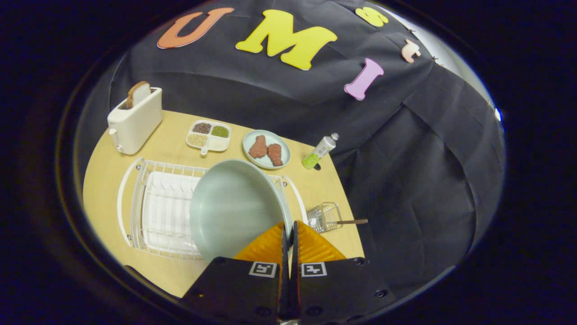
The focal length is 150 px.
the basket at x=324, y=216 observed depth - 41.1 cm
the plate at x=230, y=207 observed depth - 17.8 cm
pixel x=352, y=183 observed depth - 107.3 cm
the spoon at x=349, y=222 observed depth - 40.6 cm
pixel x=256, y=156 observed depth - 54.0 cm
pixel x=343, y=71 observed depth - 53.6 cm
